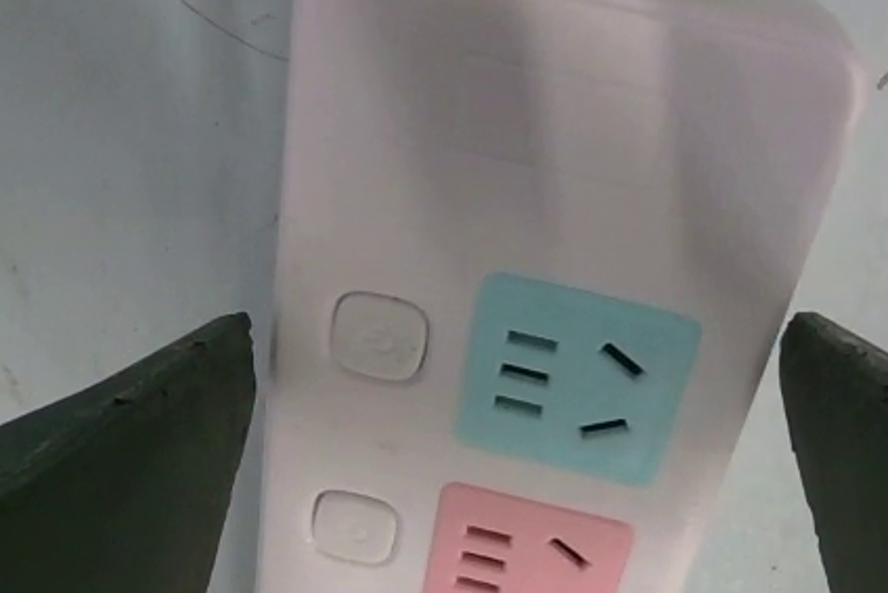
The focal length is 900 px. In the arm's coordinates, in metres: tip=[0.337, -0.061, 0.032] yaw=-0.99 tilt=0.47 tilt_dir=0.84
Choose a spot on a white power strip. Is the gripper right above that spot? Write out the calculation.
White power strip: pixel (570, 124)
Spot straight below the gripper: (513, 334)
Error right in the image ≈ 0.011 m
Error up in the image ≈ 0.040 m
Image right, in the arm's axes = (cos(yaw), sin(yaw)) = (cos(-0.99), sin(-0.99)) = (0.549, -0.836)
Image up, in the arm's axes = (-sin(yaw), cos(yaw)) = (0.836, 0.549)
Move = error right · image right + error up · image up = 0.011 · (0.549, -0.836) + 0.040 · (0.836, 0.549) = (0.039, 0.013) m
Target = tip + move = (0.337, -0.061) + (0.039, 0.013) = (0.376, -0.048) m
Distance to move = √(0.039² + 0.013²) = 0.041 m
Lined up (within 0.02 m)? 0.041 ≥ 0.02, so no
